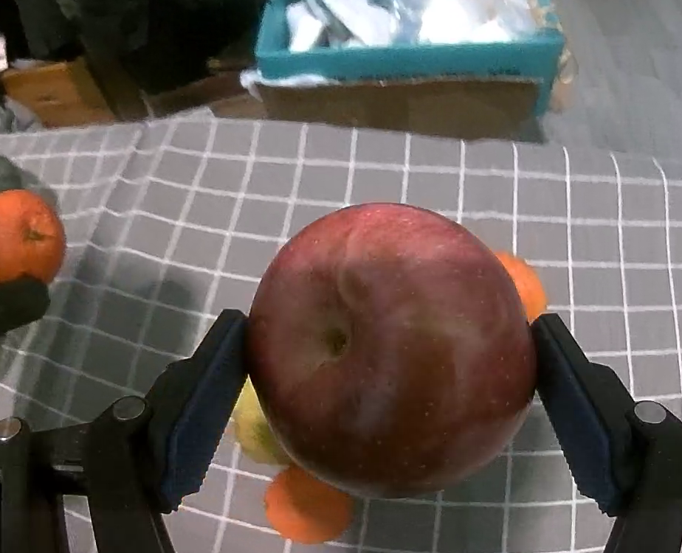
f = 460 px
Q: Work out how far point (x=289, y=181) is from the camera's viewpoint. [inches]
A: The camera is 13.2 inches from point (x=289, y=181).
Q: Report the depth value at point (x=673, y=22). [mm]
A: Looks like 932 millimeters.
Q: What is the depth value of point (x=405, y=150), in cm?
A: Estimated at 32.1 centimeters.
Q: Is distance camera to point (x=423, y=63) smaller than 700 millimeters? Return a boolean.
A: true
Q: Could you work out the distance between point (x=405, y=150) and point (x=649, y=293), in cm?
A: Just about 20.7 centimeters.
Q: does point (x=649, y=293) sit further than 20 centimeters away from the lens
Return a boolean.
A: true
